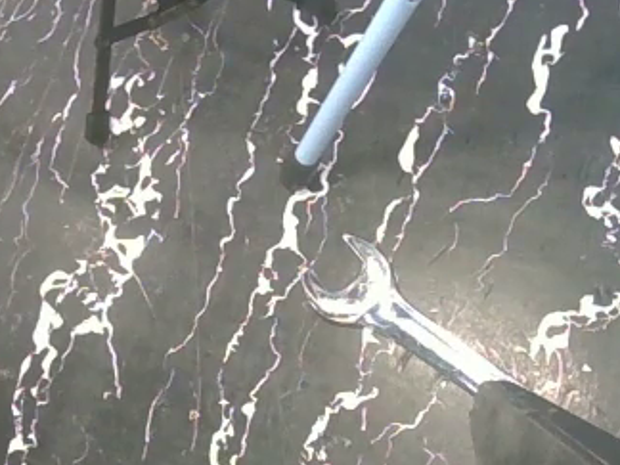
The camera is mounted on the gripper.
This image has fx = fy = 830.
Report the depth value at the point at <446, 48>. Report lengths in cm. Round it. 48 cm
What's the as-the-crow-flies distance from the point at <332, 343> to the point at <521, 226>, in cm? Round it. 12 cm
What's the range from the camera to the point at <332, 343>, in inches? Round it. 18 in
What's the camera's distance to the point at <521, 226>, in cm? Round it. 44 cm
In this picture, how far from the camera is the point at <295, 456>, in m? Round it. 0.44 m
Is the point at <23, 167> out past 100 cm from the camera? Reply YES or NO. NO
